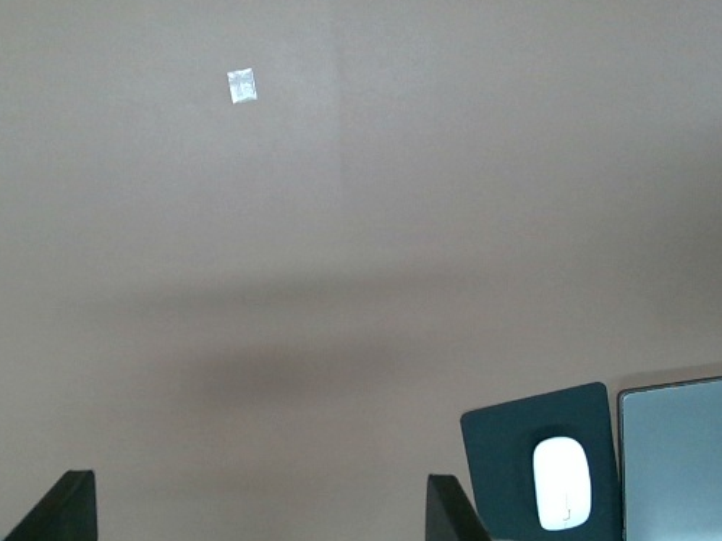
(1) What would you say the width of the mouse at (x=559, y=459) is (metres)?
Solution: ~0.059 metres
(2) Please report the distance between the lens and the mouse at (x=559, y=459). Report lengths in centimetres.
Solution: ~60.7 centimetres
